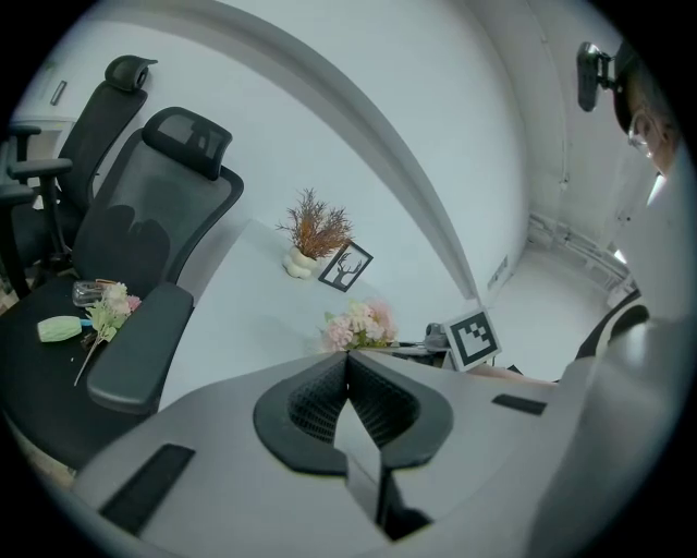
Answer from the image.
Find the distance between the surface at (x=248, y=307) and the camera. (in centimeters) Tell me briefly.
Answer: Relative to the camera, the surface at (x=248, y=307) sits at a depth of 28.4 centimeters.
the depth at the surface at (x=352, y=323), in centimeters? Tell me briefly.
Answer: Measured from the camera, the surface at (x=352, y=323) is 22.2 centimeters away.
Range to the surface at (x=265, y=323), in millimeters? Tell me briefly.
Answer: The surface at (x=265, y=323) is at a depth of 283 millimeters.
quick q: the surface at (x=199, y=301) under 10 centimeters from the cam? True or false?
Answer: False
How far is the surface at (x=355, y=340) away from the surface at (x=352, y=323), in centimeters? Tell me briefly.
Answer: A string stretched from the surface at (x=355, y=340) to the surface at (x=352, y=323) would measure 2.5 centimeters.
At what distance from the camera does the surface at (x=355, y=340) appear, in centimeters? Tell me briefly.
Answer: From the viewpoint of this photo, the surface at (x=355, y=340) is 22.0 centimeters away.
